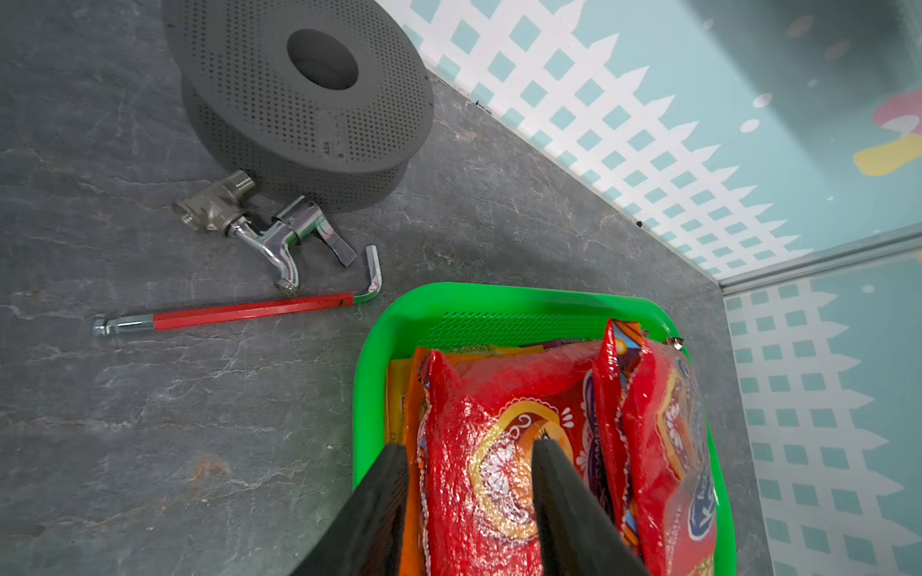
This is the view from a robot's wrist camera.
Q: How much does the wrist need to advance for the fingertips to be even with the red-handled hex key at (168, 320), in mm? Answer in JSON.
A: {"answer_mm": 117}
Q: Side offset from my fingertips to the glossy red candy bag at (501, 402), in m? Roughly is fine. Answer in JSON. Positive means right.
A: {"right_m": 0.02}
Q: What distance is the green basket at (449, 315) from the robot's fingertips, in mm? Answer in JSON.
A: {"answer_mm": 148}
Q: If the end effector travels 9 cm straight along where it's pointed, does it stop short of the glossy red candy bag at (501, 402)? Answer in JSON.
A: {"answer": false}
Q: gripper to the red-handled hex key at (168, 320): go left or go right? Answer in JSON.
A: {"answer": "left"}
